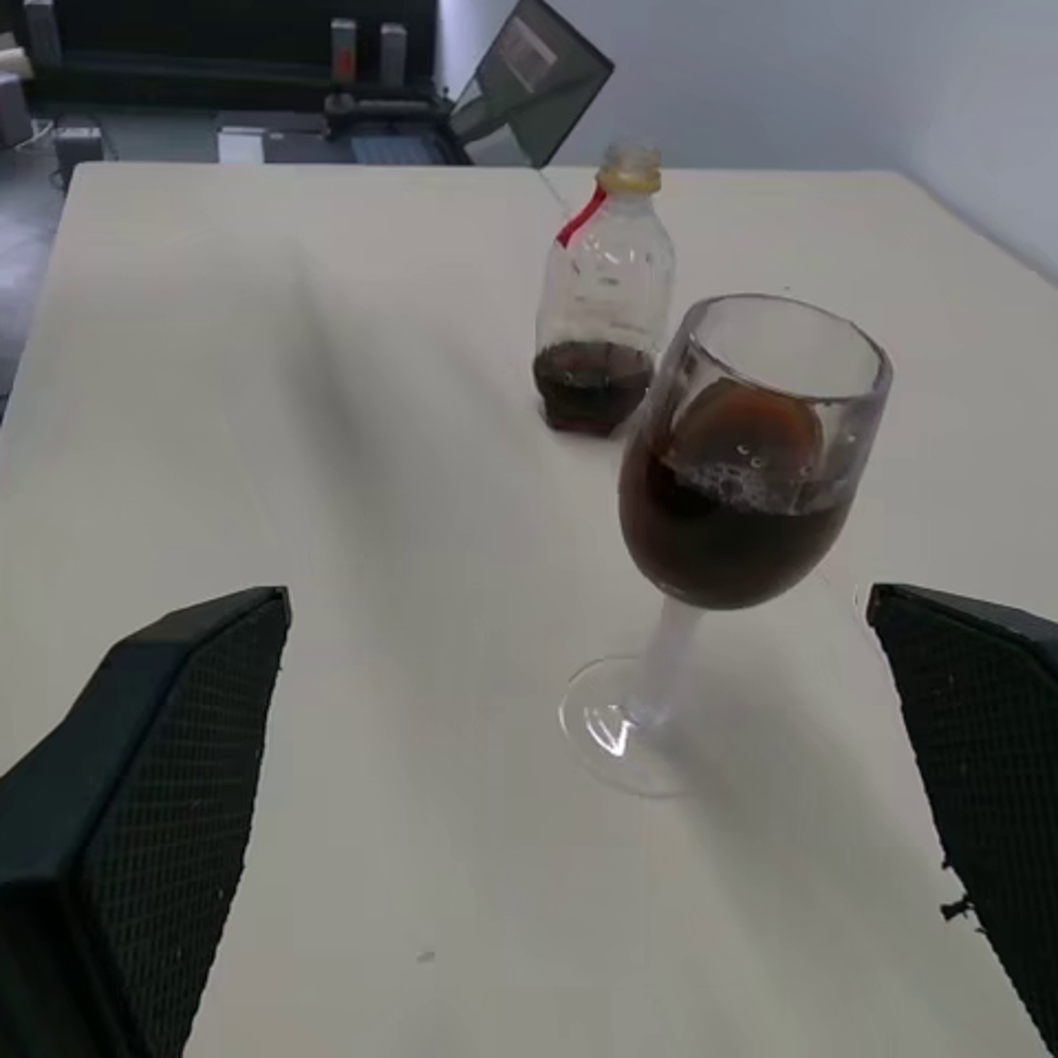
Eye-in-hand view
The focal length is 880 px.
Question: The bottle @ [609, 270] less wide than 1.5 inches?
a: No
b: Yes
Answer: a

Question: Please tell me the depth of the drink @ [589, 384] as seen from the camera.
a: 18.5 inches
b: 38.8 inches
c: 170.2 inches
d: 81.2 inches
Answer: a

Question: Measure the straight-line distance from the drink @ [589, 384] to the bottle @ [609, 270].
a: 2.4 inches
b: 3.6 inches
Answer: a

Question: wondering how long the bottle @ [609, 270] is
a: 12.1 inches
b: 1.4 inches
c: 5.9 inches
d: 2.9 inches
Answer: c

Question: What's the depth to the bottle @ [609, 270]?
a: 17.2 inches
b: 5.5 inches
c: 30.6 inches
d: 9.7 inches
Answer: a

